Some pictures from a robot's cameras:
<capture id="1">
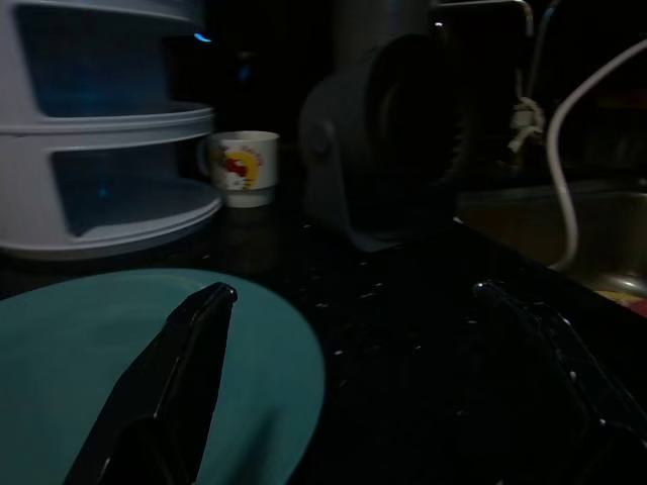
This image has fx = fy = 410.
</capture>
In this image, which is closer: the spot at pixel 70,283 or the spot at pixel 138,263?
the spot at pixel 70,283
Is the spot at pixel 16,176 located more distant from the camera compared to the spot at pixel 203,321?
yes
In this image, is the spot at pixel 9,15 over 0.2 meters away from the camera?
yes
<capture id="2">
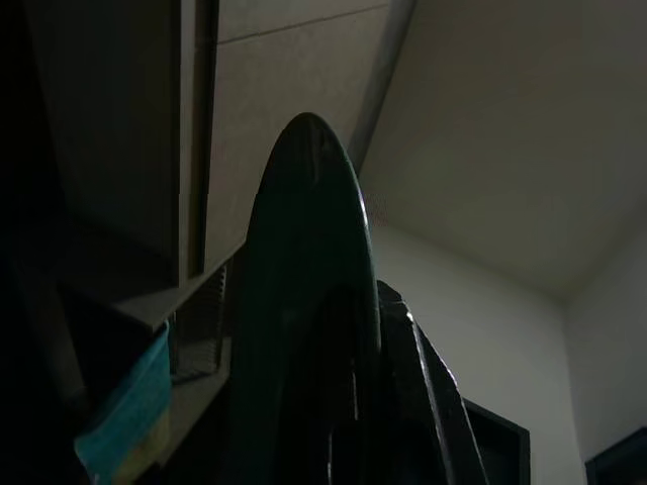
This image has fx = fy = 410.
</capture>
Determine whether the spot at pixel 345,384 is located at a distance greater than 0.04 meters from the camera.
yes
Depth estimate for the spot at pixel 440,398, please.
about 0.068 meters
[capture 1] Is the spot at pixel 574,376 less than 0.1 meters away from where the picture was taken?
yes
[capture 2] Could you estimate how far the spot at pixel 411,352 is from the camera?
about 0.072 meters
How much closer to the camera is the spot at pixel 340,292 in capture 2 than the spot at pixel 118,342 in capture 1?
0.139 meters
